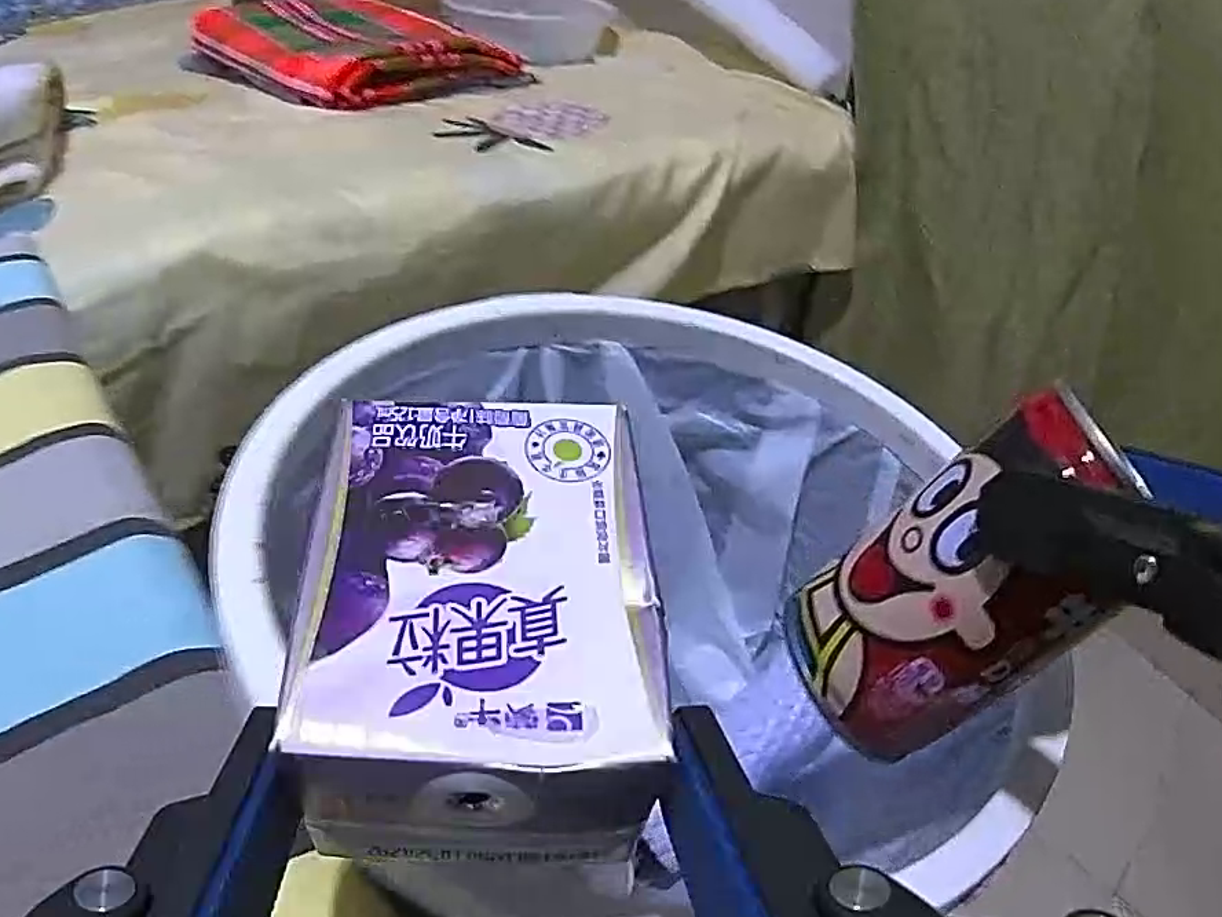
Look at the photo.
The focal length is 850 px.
ok so the red cartoon can located at x=904, y=636 and the purple-and-white drink carton located at x=476, y=698, which one is further away from the camera in this shot Answer: red cartoon can
What gripper opening do I need for the purple-and-white drink carton located at x=476, y=698 in cm? Leave out the unit. Answer: 5.0
how far between the purple-and-white drink carton located at x=476, y=698 and the red cartoon can located at x=904, y=636
[cm] Leave out the unit. Answer: 9.8
